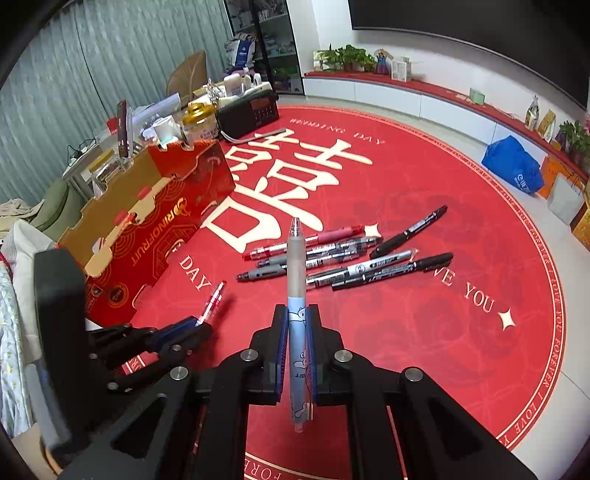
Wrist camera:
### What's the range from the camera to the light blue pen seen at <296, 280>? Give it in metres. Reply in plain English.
Close to 0.122 meters.

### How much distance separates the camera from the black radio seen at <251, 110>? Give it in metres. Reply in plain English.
Roughly 0.454 meters.

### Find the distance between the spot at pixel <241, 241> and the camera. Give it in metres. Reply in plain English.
The depth is 0.279 meters.

